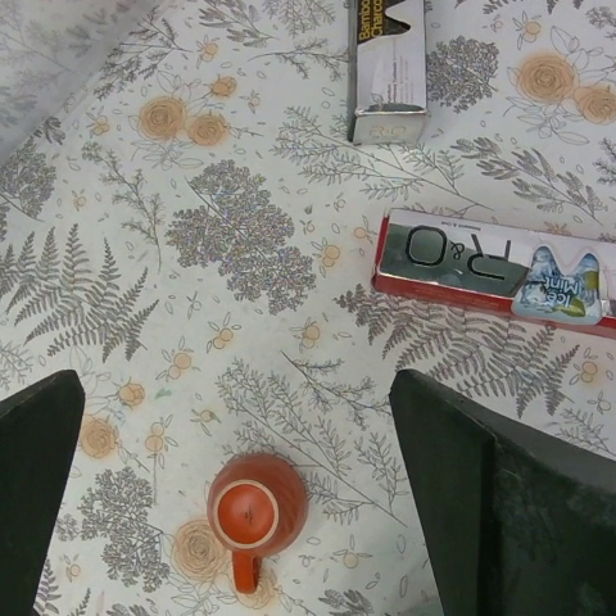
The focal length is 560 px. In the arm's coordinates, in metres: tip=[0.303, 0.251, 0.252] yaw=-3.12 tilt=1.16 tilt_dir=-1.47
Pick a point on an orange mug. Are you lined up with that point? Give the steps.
Orange mug: pixel (258, 499)
Spot straight below the gripper: (303, 437)
Gap right in the picture ≈ -0.024 m
Gap up in the picture ≈ -0.038 m
Picture right, in the arm's axes = (cos(yaw), sin(yaw)) = (cos(-3.12), sin(-3.12)) = (-1.000, -0.022)
Picture up, in the arm's axes = (-sin(yaw), cos(yaw)) = (0.022, -1.000)
Move = gap right × picture right + gap up × picture up = -0.024 × (-1.000, -0.022) + (-0.038) × (0.022, -1.000) = (0.023, 0.039) m
New position = tip + move = (0.303, 0.251) + (0.023, 0.039) = (0.326, 0.290) m
Distance to move = √(0.023² + 0.039²) = 0.045 m
Lined up (within 0.02 m)? 0.045 ≥ 0.02, so no
